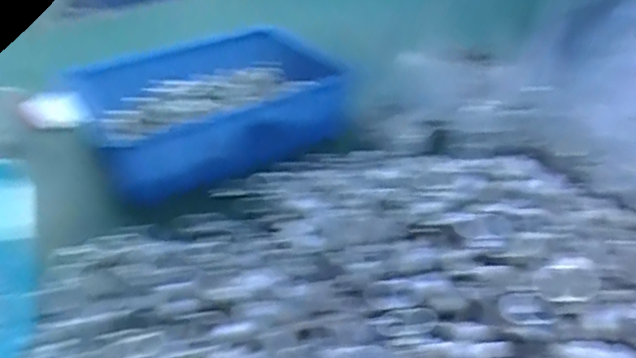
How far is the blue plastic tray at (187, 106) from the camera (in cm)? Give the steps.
Endpoints: (36, 125), (324, 53)
Real size ≈ 36.3 cm
Size in the image = sqrt((324 - 36)^2 + (125 - 53)^2) = 297 px
Focal length ≈ 570 px
Distance = focal length * real size / size in the image = 570 * 36.3 / 297 = 69.7 cm
